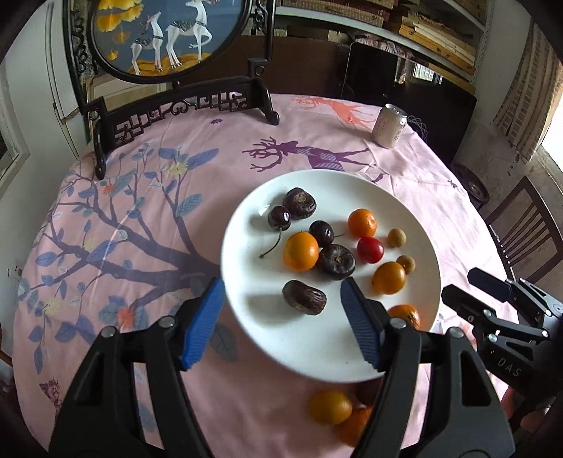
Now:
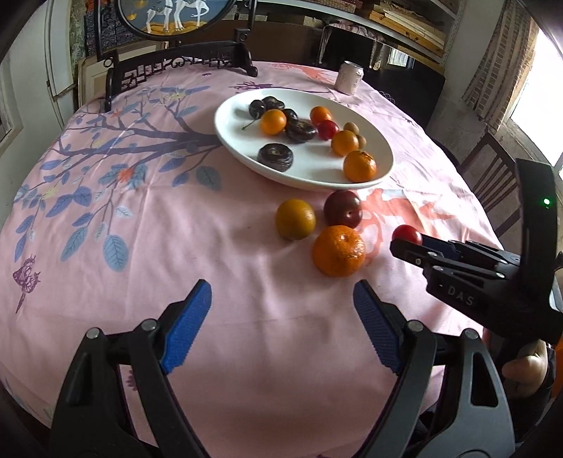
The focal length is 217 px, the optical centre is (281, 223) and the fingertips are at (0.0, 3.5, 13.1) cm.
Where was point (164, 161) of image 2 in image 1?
[167, 308]
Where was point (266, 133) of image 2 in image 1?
[292, 268]
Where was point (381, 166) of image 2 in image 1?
[426, 317]
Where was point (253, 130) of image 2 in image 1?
[275, 261]
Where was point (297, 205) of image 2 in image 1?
[331, 398]
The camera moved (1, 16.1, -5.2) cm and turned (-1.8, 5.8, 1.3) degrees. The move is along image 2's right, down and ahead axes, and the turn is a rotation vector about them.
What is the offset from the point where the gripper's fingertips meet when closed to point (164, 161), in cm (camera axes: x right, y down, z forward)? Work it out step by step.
Match in image 1: (167, 308)
Lens distortion: too large to triangulate
Depth by eye: about 23.2 cm
Right of the camera: about -14.5 cm
Down from the camera: about -7.6 cm
Offset = (right, down, depth) - fingertips = (-14.5, -7.6, 23.2) - (0.0, 3.5, 13.1) = (-14.5, -11.1, 10.1) cm
Between the fingers? no
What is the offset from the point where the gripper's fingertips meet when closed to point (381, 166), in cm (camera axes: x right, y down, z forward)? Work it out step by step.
Match in image 1: (426, 317)
Lens distortion: too large to triangulate
Depth by eye: about 26.2 cm
Right of the camera: about 13.4 cm
Down from the camera: about -7.6 cm
Offset = (right, down, depth) - fingertips = (13.4, -7.6, 26.2) - (0.0, 3.5, 13.1) = (13.4, -11.1, 13.1) cm
Between the fingers? no
